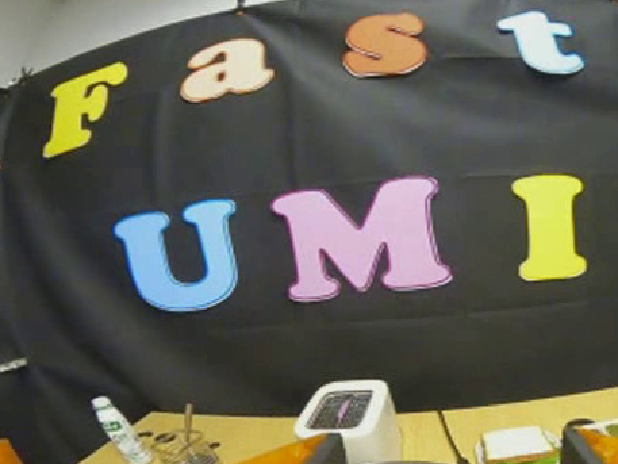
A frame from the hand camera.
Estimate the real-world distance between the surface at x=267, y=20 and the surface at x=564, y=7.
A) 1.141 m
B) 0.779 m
B)
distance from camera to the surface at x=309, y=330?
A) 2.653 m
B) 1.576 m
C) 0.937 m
C)
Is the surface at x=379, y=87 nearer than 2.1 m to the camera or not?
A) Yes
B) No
A)
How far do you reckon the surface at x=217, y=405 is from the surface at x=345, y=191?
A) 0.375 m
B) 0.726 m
B)
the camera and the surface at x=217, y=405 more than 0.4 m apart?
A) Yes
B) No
A)
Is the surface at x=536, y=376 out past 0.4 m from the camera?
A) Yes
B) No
A)
